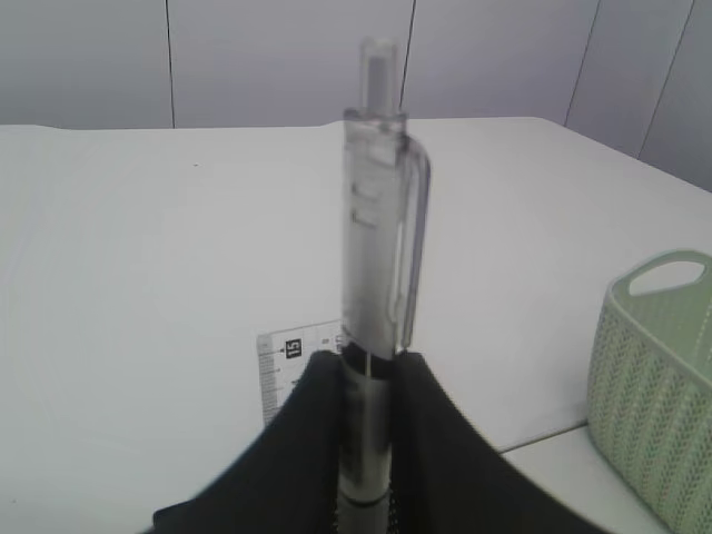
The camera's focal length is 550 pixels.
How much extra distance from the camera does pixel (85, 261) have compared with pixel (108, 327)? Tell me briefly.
Depth difference is 6 centimeters.
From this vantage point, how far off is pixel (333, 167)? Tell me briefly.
66 centimeters.
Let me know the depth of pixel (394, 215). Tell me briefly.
It's roughly 10 centimeters from the lens.
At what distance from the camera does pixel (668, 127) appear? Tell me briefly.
That's 93 centimeters.
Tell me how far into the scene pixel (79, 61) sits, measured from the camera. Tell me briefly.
Roughly 75 centimeters.
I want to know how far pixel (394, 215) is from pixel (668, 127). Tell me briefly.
It comes to 100 centimeters.
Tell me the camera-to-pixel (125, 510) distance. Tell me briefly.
The camera is 25 centimeters from pixel (125, 510).
